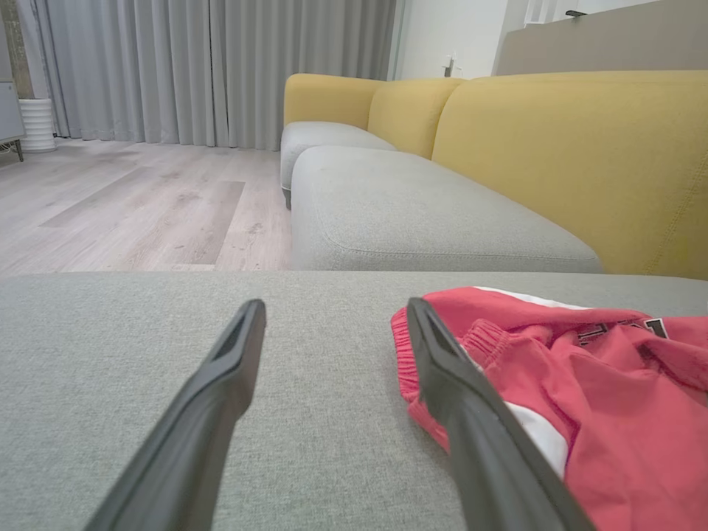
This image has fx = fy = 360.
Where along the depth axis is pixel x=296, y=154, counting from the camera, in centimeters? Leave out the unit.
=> 170
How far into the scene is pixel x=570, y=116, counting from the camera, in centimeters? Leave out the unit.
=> 88
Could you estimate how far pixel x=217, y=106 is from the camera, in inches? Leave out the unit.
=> 127
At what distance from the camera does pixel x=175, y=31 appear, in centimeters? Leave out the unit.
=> 292
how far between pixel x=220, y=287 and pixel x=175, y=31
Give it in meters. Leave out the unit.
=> 3.50
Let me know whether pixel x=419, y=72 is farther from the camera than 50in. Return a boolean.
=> true
